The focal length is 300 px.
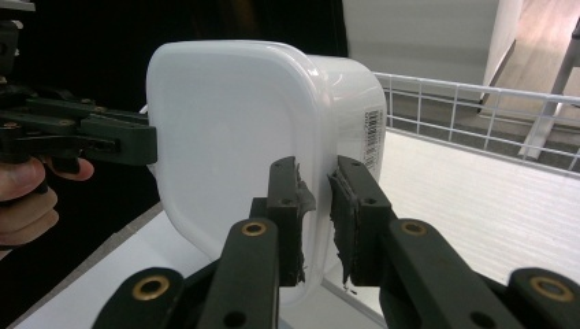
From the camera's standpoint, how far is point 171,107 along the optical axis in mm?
179

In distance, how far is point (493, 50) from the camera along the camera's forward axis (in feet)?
4.774

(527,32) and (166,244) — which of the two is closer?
(166,244)

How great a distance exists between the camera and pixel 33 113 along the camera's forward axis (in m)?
0.185

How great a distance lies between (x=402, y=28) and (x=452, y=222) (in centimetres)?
162.5

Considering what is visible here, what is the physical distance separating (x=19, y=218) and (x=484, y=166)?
309 millimetres

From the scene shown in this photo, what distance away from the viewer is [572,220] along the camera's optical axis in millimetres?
173

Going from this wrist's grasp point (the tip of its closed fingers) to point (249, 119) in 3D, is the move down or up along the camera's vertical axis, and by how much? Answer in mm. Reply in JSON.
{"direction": "up", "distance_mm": 27}

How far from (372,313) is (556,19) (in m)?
2.897

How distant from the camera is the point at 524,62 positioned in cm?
180.0

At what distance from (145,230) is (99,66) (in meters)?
0.753

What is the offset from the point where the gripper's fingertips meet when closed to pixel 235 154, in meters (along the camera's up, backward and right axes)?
(0.012, -0.048, -0.038)

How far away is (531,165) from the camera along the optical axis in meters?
0.206

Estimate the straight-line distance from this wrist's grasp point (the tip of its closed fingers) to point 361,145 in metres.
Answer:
0.036

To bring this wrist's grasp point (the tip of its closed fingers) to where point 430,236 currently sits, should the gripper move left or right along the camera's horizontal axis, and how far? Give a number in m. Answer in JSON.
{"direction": "right", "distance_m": 0.022}

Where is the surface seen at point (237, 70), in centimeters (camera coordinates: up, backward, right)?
(4.1, -13.2, -2.3)

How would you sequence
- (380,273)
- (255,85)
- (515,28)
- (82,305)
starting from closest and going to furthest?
(380,273), (255,85), (82,305), (515,28)

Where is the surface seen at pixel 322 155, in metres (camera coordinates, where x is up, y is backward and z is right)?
(0.003, -0.105, 0.011)

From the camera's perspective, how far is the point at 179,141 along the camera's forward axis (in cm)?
18.4

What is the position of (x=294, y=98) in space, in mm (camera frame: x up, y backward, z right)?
(23, -106, 2)

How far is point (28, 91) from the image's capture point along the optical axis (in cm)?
18.9

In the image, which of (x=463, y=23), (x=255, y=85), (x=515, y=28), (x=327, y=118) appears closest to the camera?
(x=327, y=118)

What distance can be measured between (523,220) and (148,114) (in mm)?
243

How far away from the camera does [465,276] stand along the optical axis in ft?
0.175

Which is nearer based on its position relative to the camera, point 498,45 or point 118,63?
point 118,63

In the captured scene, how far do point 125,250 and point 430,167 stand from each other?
0.501 m
